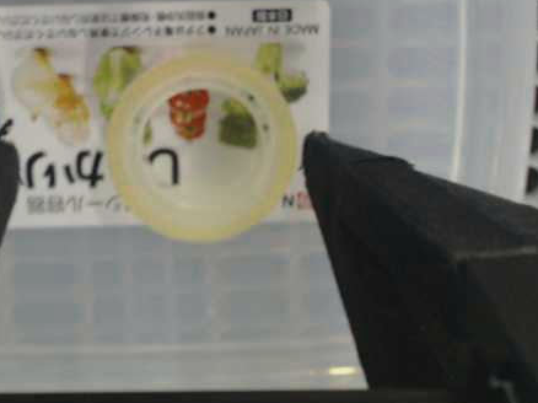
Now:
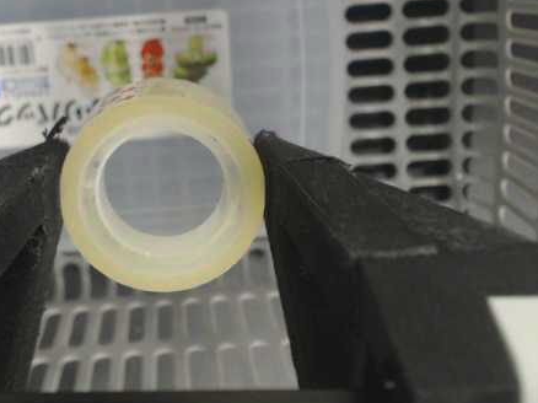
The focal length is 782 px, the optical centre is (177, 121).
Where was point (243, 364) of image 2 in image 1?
out of view
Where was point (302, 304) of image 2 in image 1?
on the gripper
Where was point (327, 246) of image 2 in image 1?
on the gripper
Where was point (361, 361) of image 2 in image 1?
on the gripper
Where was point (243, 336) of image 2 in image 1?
out of view
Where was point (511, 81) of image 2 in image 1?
out of view
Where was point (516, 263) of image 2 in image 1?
on the gripper
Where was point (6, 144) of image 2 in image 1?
out of view
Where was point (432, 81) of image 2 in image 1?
out of view
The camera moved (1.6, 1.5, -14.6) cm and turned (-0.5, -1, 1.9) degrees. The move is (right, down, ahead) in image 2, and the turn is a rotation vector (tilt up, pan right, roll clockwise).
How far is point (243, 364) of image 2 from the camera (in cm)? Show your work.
Match in image 1: out of view, so can't triangulate
Depth ~ 34.9 cm
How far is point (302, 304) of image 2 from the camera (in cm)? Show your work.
Match in image 1: it moves with the camera, so can't triangulate
Depth ~ 13.1 cm
